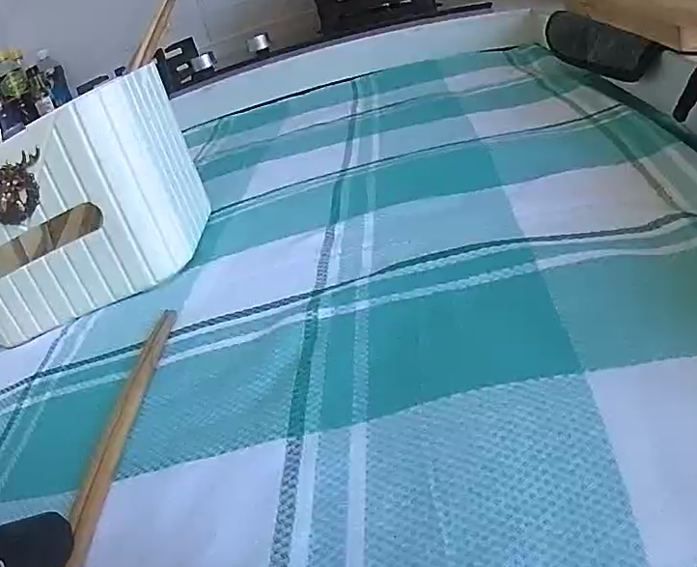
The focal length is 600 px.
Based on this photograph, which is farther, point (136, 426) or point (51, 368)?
point (51, 368)

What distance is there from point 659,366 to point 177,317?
230mm

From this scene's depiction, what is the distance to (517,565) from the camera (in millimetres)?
128

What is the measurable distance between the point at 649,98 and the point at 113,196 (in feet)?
1.132

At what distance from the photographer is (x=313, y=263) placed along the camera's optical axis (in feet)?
1.006

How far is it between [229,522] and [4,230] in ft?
0.838

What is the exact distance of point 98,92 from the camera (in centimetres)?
29.9

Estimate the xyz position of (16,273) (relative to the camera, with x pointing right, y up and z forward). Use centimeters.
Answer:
(-20.8, 1.9, 33.5)

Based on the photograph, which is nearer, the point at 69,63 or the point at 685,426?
the point at 685,426

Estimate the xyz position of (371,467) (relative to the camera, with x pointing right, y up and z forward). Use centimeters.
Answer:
(0.7, -5.5, 17.3)

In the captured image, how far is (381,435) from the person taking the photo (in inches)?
7.23

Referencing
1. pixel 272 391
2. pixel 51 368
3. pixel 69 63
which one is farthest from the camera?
pixel 69 63

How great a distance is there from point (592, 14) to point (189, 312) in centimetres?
42.0

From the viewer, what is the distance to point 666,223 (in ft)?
0.807

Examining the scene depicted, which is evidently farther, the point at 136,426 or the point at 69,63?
the point at 69,63

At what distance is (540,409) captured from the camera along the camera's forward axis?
17.1 cm

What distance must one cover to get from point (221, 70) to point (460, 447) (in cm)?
76.2

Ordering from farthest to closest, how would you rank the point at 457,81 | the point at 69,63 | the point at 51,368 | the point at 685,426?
the point at 69,63
the point at 457,81
the point at 51,368
the point at 685,426

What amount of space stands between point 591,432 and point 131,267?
0.277 m

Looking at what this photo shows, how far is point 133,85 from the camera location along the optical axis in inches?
13.10

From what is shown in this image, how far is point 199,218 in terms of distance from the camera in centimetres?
39.7

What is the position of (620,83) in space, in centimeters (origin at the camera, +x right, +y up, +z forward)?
(20.1, 16.7, 41.2)

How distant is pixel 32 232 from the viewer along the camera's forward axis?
1.062 feet
